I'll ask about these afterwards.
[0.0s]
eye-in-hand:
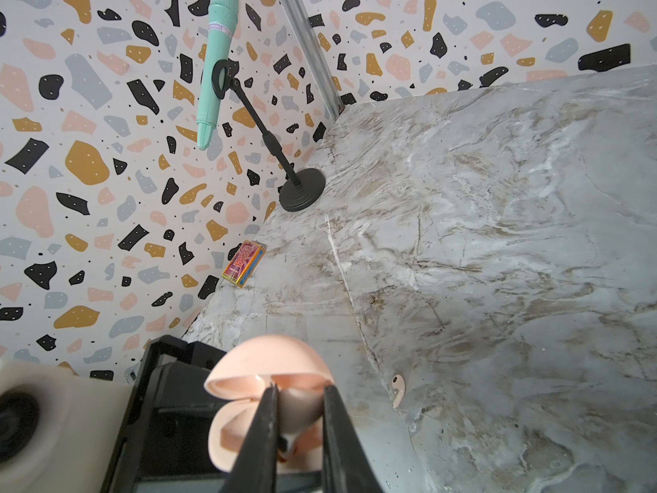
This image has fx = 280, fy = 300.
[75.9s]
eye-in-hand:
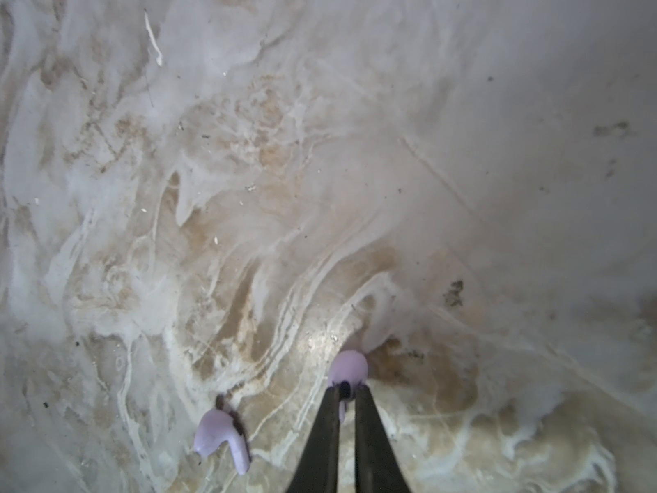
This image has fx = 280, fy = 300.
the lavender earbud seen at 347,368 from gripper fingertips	1.0 cm
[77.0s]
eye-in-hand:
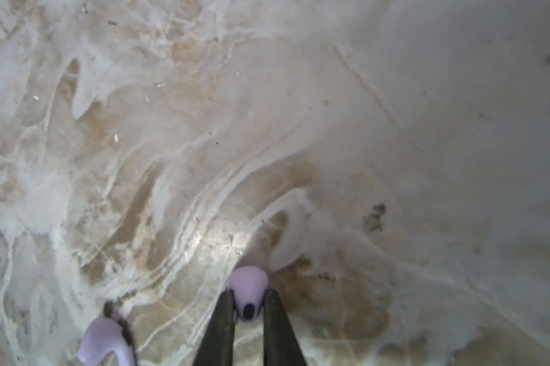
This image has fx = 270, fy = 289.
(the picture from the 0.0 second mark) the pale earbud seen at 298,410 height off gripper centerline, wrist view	Down: 0.5 cm
